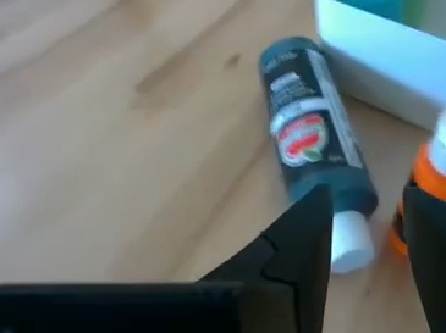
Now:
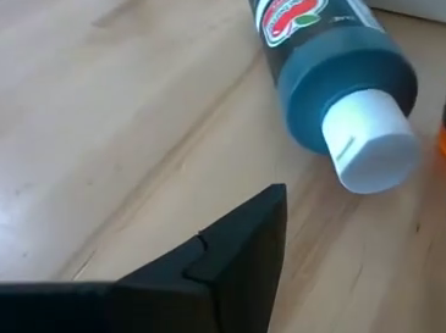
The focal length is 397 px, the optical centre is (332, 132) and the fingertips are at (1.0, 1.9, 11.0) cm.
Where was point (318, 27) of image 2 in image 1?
[320, 164]
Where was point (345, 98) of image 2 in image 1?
[336, 215]
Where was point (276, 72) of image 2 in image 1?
[288, 182]
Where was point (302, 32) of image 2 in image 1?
[309, 165]
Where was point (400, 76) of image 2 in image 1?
[368, 200]
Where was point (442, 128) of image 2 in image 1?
[392, 227]
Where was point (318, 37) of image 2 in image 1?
[319, 173]
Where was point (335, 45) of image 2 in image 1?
[330, 183]
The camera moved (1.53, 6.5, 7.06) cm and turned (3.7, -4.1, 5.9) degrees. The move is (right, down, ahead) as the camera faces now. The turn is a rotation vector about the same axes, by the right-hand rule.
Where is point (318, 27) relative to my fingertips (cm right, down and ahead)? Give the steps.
In image 1: (320, 164)
Lens distortion: small
With the camera's turn undone = (320, 164) rotated by (-3.7, 4.1, -5.9) degrees = (353, 190)
Parallax in y = 190 - 27 = 163 px
Pixels from centre = 190 - 132 = 58 px
Depth = (focal length * move down - pixels from centre * move ahead) / parallax = (397 * 6.5 - 58 * 7.06) / 163 = (2580.5 - 409.48) / 163 = 2171.02 / 163 = 13.3 cm
Right of the camera = (x - centre x) * depth / focal length = (318 - 332) * 13.3 / 397 = -0.5 cm
Down from the camera = (y - centre y) * depth / focal length = (27 - 132) * 13.3 / 397 = -3.5 cm
Offset = (right, down, depth) - fingertips = (-0.5, -3.5, 13.3) - (1.0, 1.9, 11.0) = (-1.5, -5.4, 2.3) cm
Would the fingertips close on that exact spot? no
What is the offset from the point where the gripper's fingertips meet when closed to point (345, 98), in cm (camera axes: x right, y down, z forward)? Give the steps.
In image 1: (336, 215)
Lens distortion: small
With the camera's turn undone = (336, 215) rotated by (-3.7, 4.1, -5.9) degrees = (375, 240)
Parallax in y = 240 - 98 = 142 px
Pixels from centre = 240 - 132 = 108 px
Depth = (focal length * move down - pixels from centre * move ahead) / parallax = (397 * 6.5 - 108 * 7.06) / 142 = (2580.5 - 762.48) / 142 = 1818.02 / 142 = 12.8 cm
Right of the camera = (x - centre x) * depth / focal length = (345 - 332) * 12.8 / 397 = 0.4 cm
Down from the camera = (y - centre y) * depth / focal length = (98 - 132) * 12.8 / 397 = -1.1 cm
Offset = (right, down, depth) - fingertips = (0.4, -1.1, 12.8) - (1.0, 1.9, 11.0) = (-0.6, -3.0, 1.8) cm
Would the fingertips close on that exact spot? no
